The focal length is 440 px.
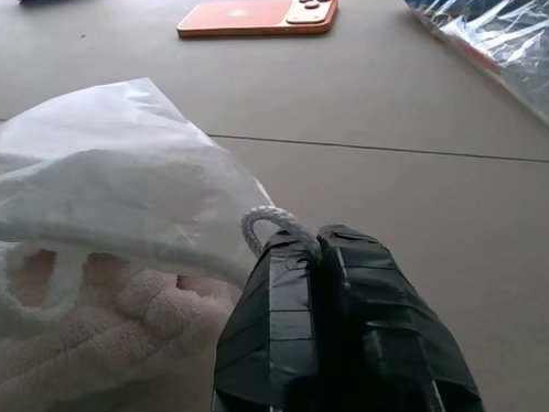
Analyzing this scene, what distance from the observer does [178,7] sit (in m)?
0.53

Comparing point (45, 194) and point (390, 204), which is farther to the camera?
point (390, 204)

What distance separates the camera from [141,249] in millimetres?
115

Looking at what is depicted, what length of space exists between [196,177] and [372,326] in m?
0.08

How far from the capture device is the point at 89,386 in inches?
5.83

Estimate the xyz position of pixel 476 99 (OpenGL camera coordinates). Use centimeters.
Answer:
(14.3, 7.5, -31.0)

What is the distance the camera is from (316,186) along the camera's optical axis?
0.876 ft

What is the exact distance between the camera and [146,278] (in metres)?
0.16

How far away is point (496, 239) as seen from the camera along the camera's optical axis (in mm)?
220

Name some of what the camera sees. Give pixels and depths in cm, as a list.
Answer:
- off-white fluffy towel (61,336): 14.8 cm

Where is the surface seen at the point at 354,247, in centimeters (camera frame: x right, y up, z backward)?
(1.4, -0.7, -7.8)

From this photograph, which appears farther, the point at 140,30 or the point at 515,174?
the point at 140,30

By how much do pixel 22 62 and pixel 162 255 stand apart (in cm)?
46.9

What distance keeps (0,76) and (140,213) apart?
17.38 inches

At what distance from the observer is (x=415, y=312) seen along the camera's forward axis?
0.216ft

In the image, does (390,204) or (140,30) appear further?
(140,30)

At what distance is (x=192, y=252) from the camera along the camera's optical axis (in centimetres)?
11.6

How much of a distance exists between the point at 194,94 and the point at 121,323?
255mm
